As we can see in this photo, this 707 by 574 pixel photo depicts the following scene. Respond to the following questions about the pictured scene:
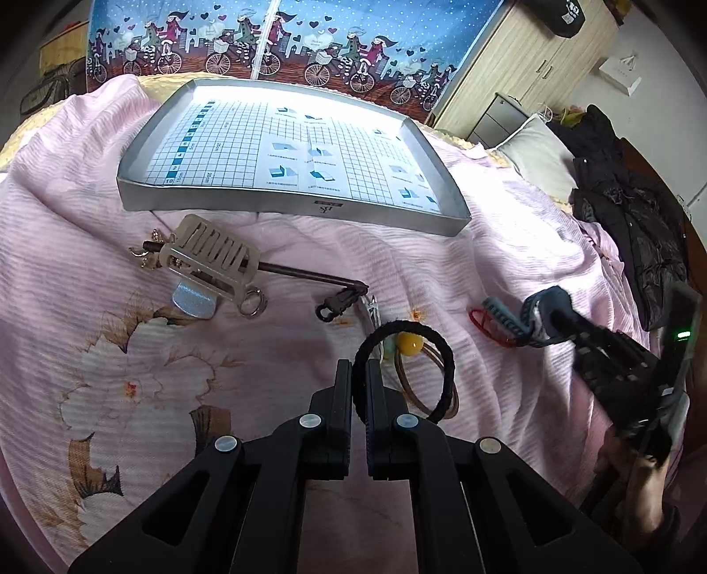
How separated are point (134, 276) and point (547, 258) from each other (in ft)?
1.73

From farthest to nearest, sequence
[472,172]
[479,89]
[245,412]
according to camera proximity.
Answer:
[479,89] > [472,172] > [245,412]

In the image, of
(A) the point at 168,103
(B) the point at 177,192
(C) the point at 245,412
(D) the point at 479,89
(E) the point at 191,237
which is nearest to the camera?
(C) the point at 245,412

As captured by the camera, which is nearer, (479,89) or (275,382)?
(275,382)

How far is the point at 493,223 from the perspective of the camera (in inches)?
13.84

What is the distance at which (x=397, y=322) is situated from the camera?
132 mm

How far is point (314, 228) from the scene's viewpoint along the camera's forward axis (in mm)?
219

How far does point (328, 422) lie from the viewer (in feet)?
0.24

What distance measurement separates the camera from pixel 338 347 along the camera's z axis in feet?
0.53

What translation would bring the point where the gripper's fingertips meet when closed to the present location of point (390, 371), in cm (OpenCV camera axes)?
(2.2, 1.0, 2.9)

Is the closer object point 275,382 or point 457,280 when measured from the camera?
point 275,382

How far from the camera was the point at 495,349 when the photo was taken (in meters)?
0.22

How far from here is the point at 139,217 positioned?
0.532 ft

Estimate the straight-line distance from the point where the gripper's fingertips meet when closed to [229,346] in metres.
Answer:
0.07

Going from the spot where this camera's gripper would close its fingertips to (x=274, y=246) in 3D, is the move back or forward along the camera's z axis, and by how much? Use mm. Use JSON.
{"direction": "forward", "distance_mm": 60}

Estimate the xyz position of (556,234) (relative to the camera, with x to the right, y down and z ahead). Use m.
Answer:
(0.366, -0.116, 0.385)

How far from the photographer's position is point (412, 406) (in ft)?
0.48

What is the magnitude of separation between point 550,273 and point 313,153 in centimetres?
38.5

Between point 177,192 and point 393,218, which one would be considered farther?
point 393,218

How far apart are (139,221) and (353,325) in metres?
0.19

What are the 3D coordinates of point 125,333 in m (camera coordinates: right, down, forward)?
(-0.138, 0.021, 0.119)

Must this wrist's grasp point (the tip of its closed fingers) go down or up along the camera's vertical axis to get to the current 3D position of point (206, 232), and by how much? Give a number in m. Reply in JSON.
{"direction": "up", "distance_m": 0.073}

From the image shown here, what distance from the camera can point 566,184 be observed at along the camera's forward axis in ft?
2.11

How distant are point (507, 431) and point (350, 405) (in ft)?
0.58

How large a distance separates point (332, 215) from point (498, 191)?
30.2 centimetres

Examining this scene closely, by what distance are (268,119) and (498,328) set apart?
14.05 inches

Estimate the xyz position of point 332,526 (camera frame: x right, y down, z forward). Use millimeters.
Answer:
(-11, 110, 95)
